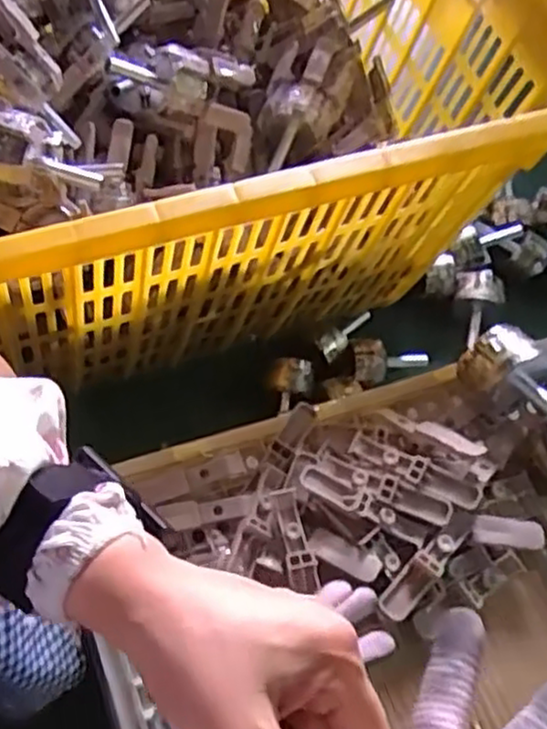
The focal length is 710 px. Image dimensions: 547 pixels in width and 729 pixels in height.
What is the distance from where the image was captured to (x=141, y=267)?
2.124 ft

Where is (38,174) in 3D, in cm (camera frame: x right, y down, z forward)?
(-21.3, -17.1, 62.1)

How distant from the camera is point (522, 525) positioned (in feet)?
1.893

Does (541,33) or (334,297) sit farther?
(334,297)

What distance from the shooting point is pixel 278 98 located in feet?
2.733

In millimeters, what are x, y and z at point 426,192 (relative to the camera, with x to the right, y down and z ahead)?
(142, -167, 748)

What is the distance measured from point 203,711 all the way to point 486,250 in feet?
3.041

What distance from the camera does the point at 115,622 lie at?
0.908 ft

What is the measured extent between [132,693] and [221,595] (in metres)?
0.261

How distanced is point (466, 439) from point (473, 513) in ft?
0.209

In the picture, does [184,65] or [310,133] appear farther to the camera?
[310,133]

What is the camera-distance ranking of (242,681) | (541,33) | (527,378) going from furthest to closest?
(541,33) > (527,378) > (242,681)

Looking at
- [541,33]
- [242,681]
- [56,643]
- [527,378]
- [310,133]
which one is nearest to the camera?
[242,681]

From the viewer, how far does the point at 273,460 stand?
0.587m

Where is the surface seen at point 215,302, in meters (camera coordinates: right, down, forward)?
(-0.066, -0.066, 0.773)

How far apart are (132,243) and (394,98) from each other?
1.972ft

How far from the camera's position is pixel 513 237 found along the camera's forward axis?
108.4 cm

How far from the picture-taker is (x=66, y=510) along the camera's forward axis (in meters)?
0.287

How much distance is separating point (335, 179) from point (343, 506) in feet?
0.850

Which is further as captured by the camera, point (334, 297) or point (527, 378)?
point (334, 297)

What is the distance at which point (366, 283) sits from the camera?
3.017 ft

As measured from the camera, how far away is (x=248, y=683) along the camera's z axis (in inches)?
10.41

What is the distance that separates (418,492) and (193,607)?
0.320 m
